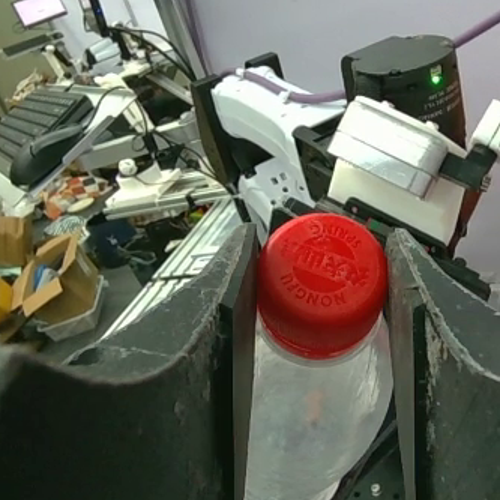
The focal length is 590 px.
distance, fingertips to the red cap @ x=322, y=281 (m): 0.018
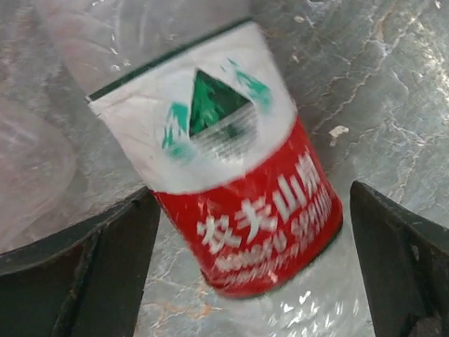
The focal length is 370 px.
distance, fingertips to the red-labelled bottle @ x=236, y=201 (m): 0.038
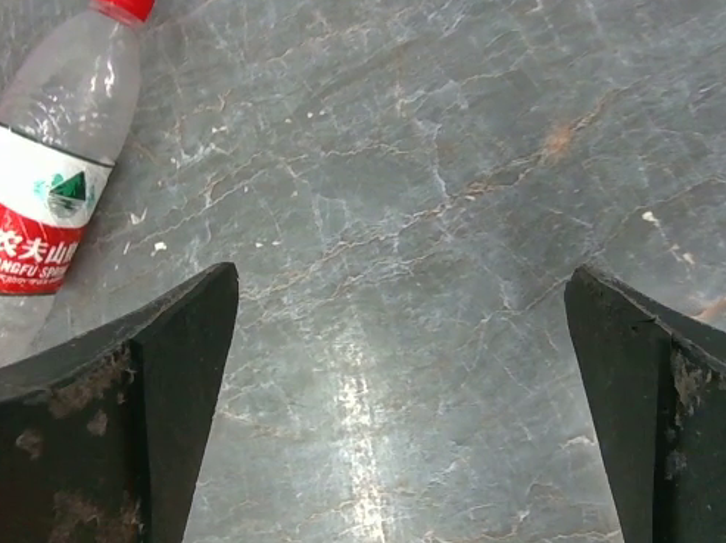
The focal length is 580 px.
distance, fingertips to the red-labelled bottle @ x=36, y=193 (m): 0.244
